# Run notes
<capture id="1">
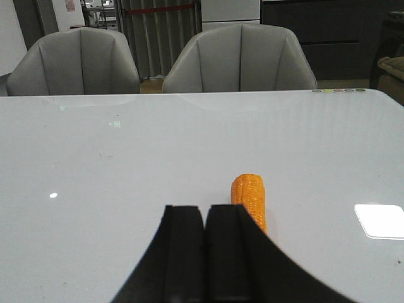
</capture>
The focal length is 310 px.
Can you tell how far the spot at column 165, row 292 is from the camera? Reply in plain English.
The distance from the camera to the spot at column 165, row 292 is 71 millimeters.
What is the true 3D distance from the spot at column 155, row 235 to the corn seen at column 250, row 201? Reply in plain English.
The distance separating the spot at column 155, row 235 and the corn seen at column 250, row 201 is roughly 275 millimeters.
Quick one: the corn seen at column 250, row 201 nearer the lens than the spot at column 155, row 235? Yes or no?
No.
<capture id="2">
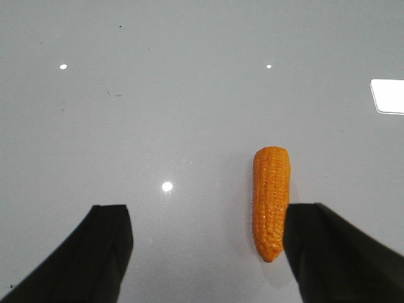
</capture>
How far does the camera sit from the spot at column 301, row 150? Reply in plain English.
The depth of the spot at column 301, row 150 is 421 millimeters.
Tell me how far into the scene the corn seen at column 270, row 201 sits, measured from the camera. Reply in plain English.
The corn seen at column 270, row 201 has a depth from the camera of 330 millimeters.
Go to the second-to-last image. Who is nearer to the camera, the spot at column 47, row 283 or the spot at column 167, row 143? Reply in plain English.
Weighing the spot at column 47, row 283 against the spot at column 167, row 143 for camera distance, the nearer is the spot at column 47, row 283.
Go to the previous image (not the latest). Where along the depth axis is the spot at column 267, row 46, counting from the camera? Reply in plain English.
The spot at column 267, row 46 appears at a camera distance of 973 millimeters.
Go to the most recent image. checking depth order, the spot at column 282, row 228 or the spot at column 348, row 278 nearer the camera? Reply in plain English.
In the depth comparison of the spot at column 282, row 228 and the spot at column 348, row 278, the closer one is the spot at column 348, row 278.
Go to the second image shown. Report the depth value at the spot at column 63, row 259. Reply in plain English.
Relative to the camera, the spot at column 63, row 259 sits at a depth of 83 millimeters.
